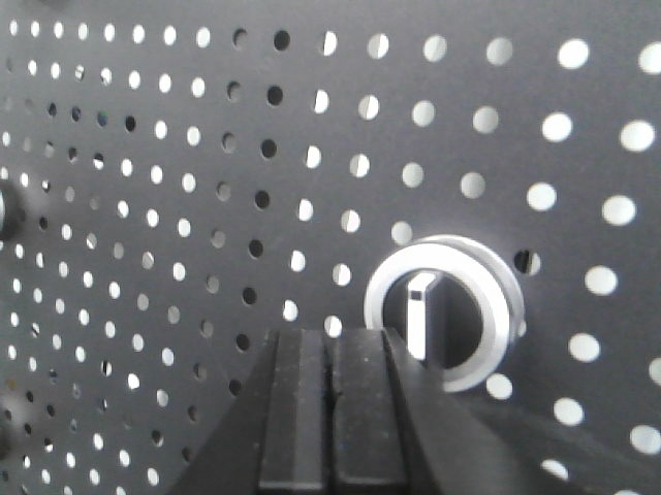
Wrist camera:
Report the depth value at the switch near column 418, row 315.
4.9 inches

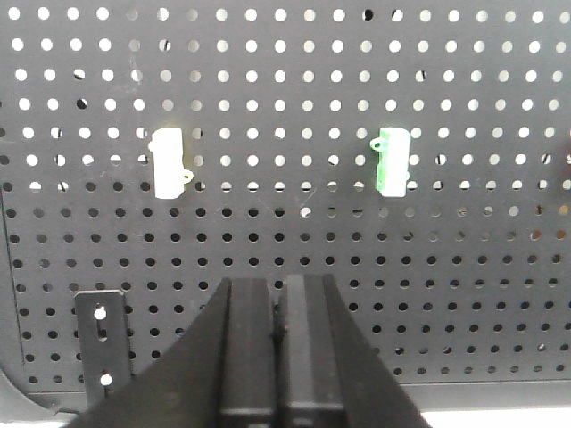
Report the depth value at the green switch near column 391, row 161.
9.7 inches

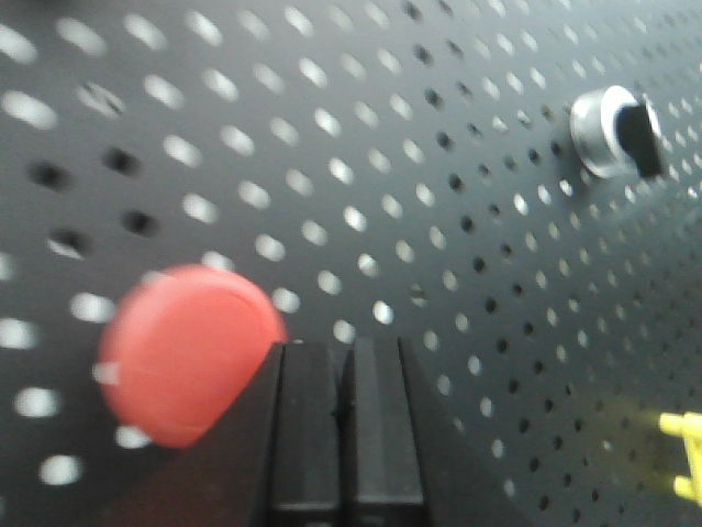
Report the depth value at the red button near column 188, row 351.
4.9 inches

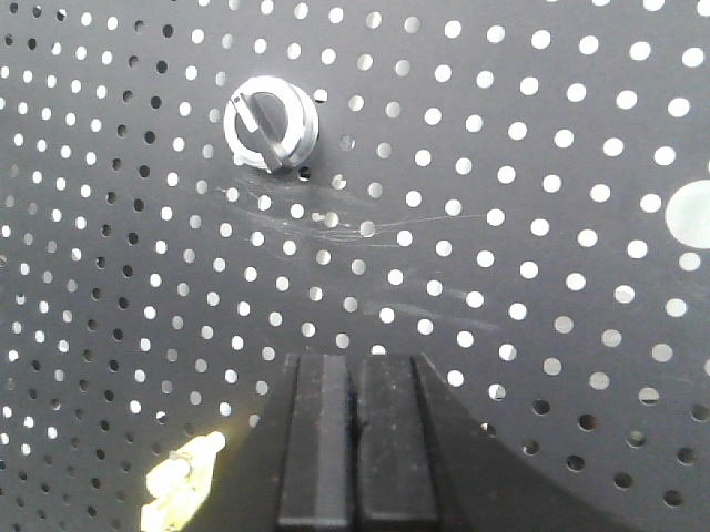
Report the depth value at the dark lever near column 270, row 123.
9.0 inches

